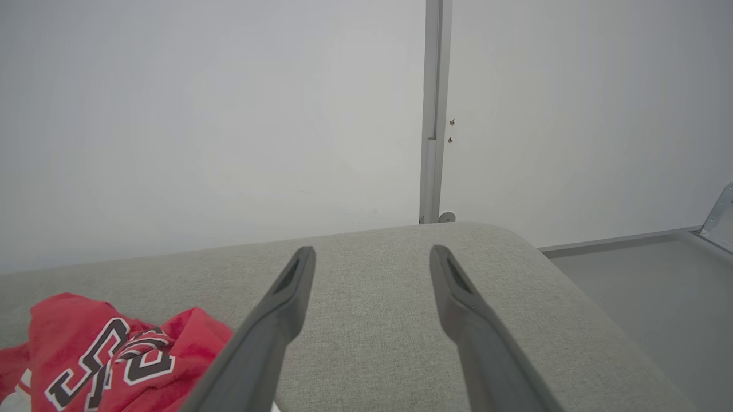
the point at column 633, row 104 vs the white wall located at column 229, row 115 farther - the point at column 633, row 104
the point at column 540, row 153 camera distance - 28.4 inches
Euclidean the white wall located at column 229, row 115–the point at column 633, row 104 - 37.7 inches
